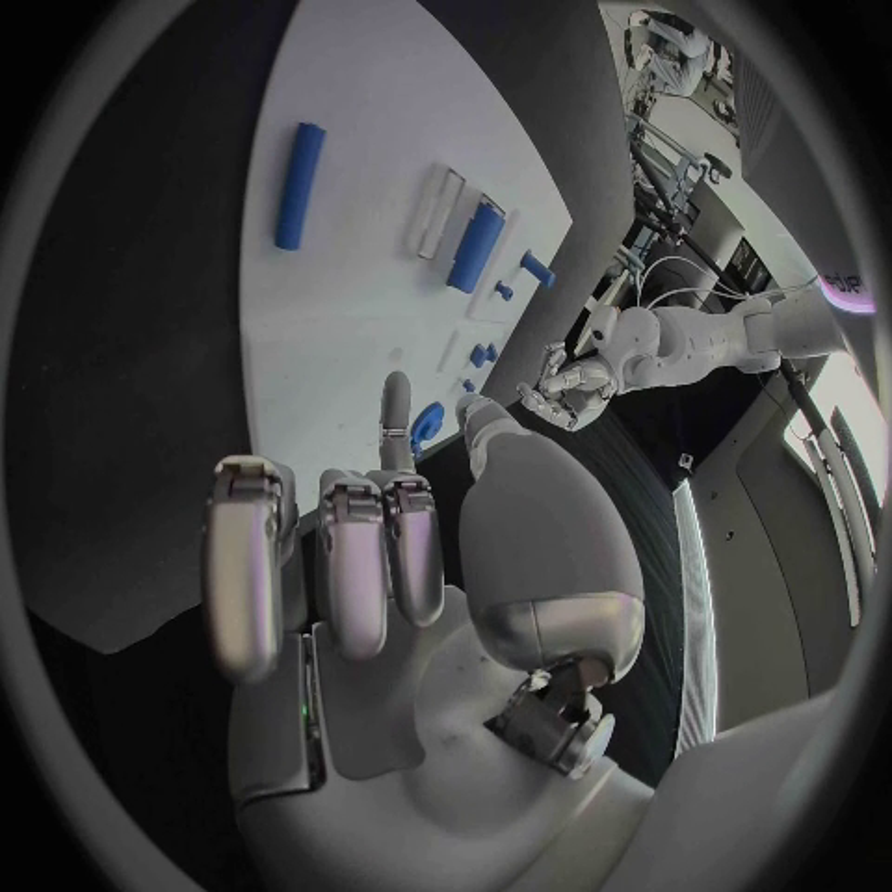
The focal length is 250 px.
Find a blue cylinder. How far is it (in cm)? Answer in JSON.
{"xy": [476, 244], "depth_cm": 16.8}
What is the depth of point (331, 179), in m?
0.097
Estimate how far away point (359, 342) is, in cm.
19.1
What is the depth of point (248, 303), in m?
0.107
